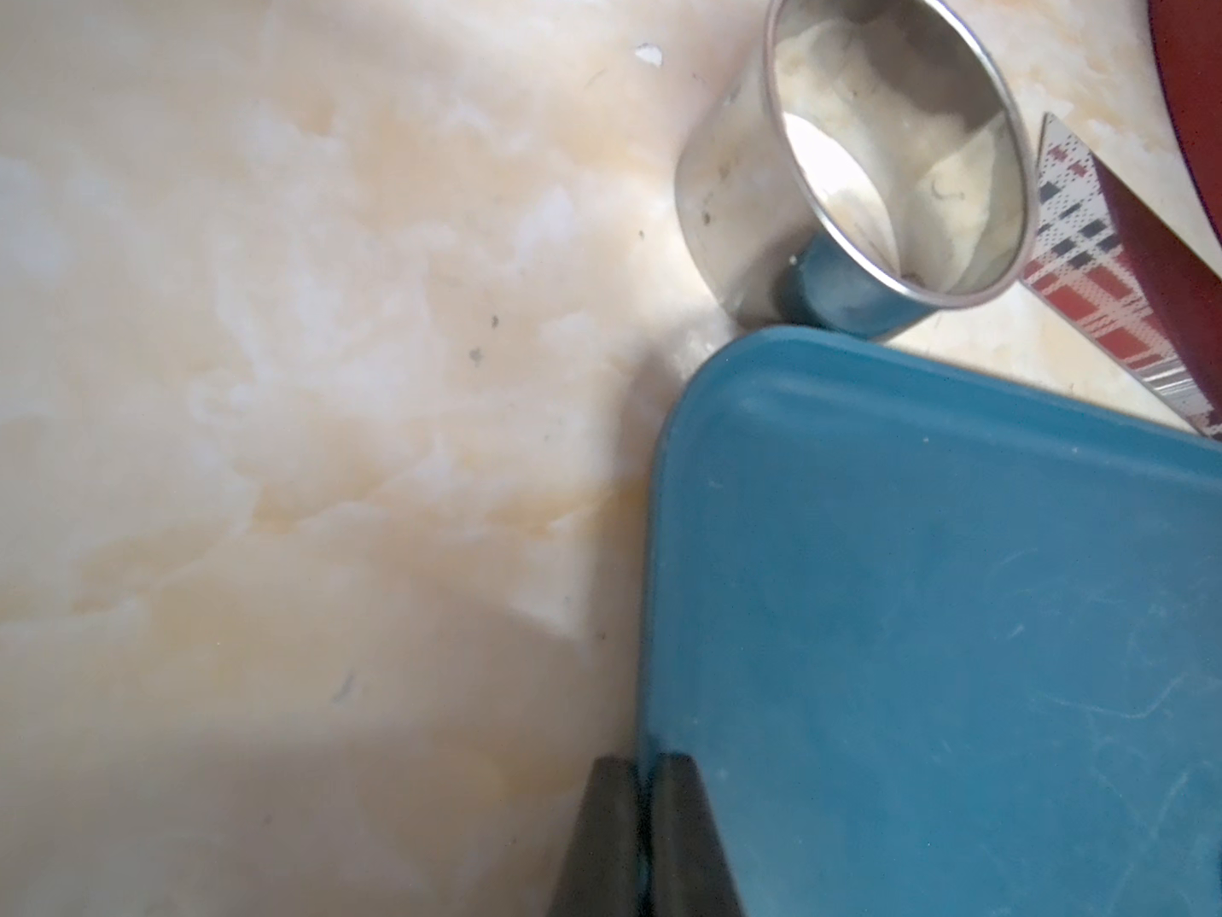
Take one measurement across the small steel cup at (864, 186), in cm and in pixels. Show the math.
Physical size ≈ 7.3 cm
Edge pixels: (787, 321), (960, 21)
Apparent size = √((960 - 787)² + (321 - 21)²) = 346 px
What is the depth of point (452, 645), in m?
0.10
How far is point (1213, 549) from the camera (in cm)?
17.1
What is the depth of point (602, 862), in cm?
7.1
